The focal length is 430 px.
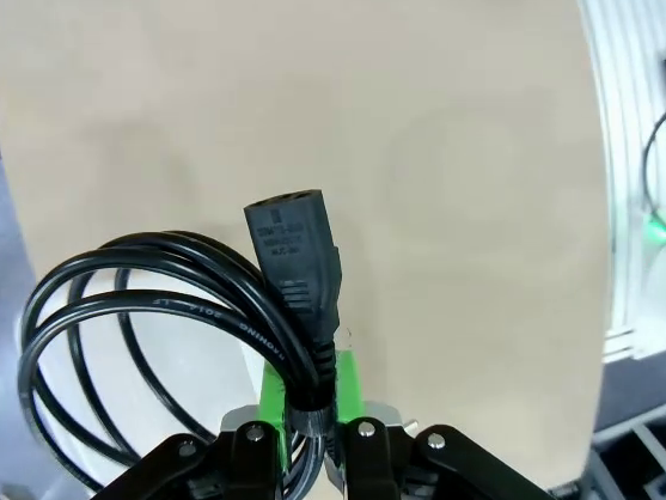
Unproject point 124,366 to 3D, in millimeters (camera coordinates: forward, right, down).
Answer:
(408, -218, 122)

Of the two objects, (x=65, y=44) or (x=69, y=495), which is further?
(x=69, y=495)

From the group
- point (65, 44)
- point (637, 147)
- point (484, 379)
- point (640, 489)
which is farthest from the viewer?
point (640, 489)

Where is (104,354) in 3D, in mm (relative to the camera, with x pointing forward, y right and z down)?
(395, -235, 107)

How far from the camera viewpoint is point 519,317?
39.9cm

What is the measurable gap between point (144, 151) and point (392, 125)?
22.1cm

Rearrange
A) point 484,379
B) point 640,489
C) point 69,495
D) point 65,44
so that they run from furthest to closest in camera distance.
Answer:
point 69,495 → point 640,489 → point 484,379 → point 65,44

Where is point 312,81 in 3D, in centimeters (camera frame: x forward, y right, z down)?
(34.3, -1.6, -14.0)

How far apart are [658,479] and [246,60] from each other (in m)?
2.08

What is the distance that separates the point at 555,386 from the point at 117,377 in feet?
1.56

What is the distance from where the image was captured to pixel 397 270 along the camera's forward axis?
1.272ft

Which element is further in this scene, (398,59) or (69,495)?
(69,495)

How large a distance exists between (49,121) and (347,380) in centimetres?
39.7

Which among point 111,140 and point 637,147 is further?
point 637,147

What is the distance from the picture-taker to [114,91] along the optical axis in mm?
344

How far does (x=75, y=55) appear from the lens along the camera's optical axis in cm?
33.2

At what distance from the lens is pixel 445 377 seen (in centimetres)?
41.8

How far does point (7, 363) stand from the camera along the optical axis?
4.818ft

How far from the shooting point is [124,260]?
12.5 centimetres

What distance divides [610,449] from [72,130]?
2.07 meters

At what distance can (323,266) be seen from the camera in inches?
4.78

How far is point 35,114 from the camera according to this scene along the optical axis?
34.7 centimetres

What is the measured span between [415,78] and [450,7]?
0.07 m
